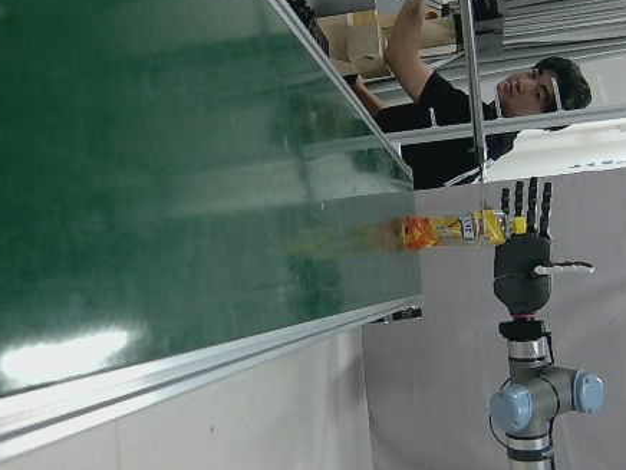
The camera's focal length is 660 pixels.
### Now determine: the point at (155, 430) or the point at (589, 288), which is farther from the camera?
Probably the point at (589, 288).

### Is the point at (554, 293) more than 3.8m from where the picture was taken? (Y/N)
N

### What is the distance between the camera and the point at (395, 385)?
Approximately 1.74m.

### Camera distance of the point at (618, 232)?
Close to 1.64m.

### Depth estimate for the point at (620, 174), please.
Depth: 1.66m.

